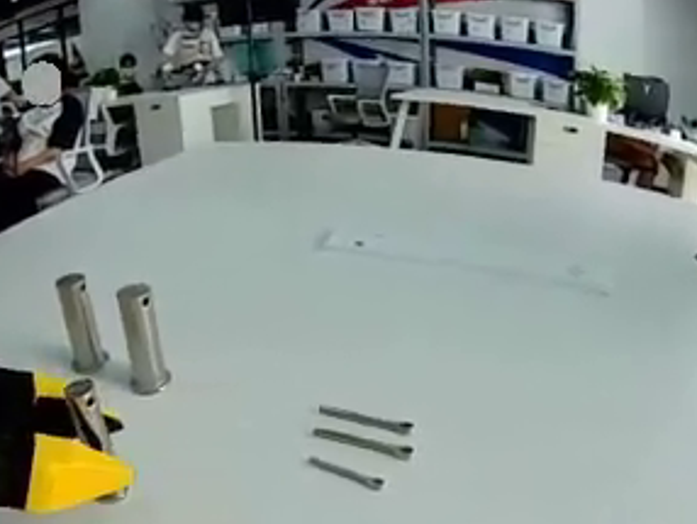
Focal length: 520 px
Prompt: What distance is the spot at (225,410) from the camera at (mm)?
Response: About 274 millimetres.

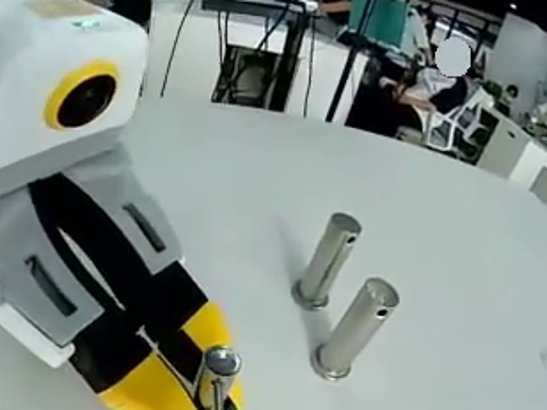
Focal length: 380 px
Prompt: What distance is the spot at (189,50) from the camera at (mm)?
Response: About 1884 millimetres.

